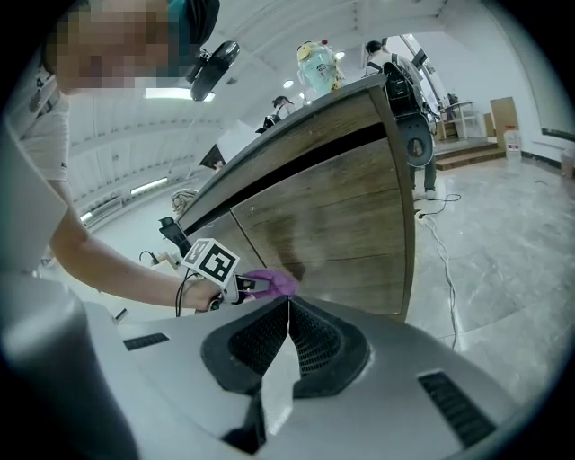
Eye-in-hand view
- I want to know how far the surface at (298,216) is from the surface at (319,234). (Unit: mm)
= 56
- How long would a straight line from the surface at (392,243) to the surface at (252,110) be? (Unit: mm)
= 3897
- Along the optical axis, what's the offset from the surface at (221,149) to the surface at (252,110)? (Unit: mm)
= -767
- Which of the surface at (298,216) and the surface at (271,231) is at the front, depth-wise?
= surface at (298,216)
